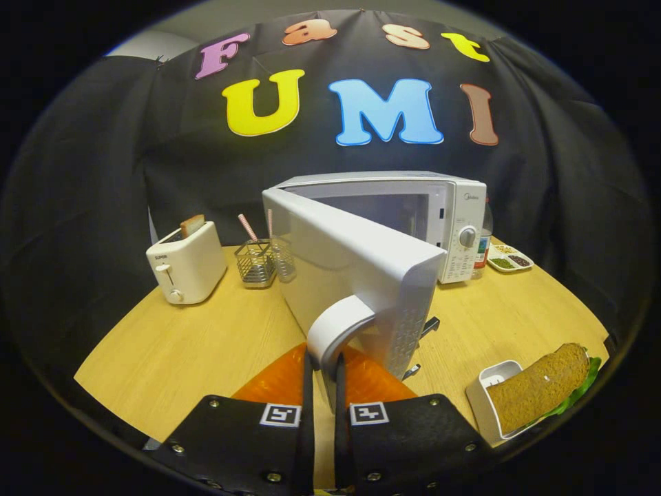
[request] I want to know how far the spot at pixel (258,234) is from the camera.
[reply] It's roughly 80.8 centimetres from the lens.
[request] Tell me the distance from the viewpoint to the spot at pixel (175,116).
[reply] I'd say 59.3 centimetres.
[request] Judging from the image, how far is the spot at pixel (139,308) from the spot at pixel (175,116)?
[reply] About 83.3 centimetres apart.
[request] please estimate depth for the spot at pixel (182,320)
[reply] Approximately 38.1 centimetres.
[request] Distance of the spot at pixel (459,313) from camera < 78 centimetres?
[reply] yes
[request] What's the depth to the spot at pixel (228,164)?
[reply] The depth is 70.0 centimetres.
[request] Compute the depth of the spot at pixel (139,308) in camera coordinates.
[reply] 40.5 centimetres, roughly.
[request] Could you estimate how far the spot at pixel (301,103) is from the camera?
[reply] That's 60.2 centimetres.
